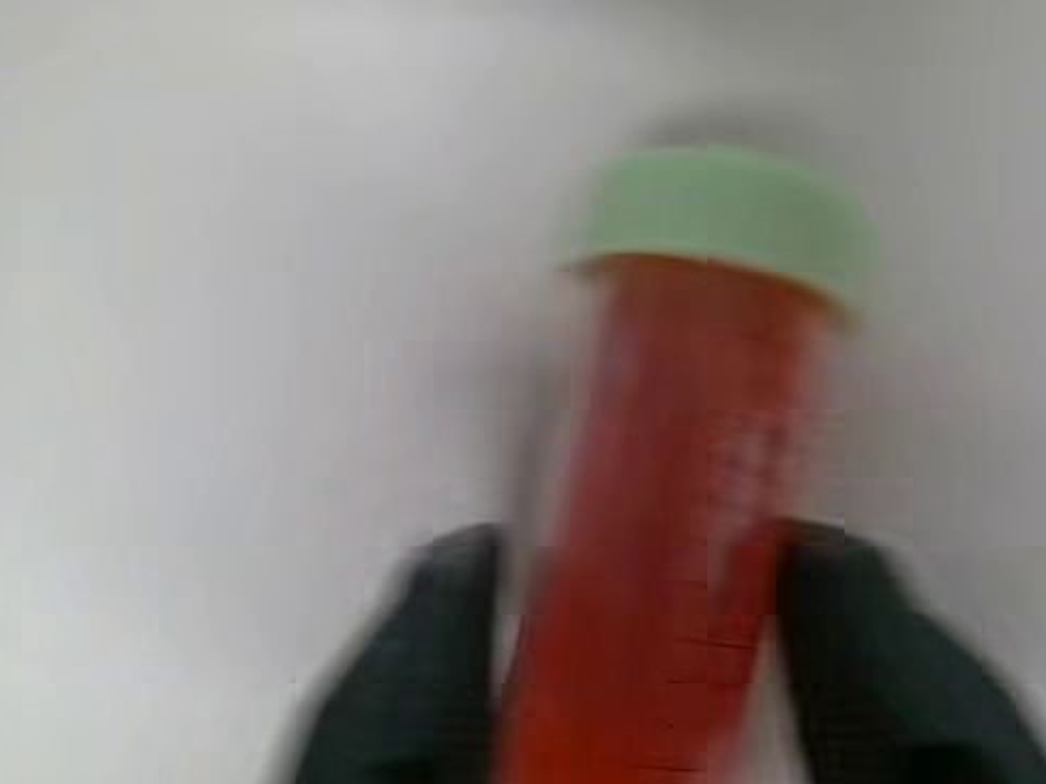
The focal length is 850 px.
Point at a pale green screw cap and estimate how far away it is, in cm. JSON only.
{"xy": [734, 206], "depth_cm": 8.1}
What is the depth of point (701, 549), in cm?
8.5
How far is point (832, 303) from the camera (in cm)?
8.8
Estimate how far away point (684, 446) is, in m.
0.084
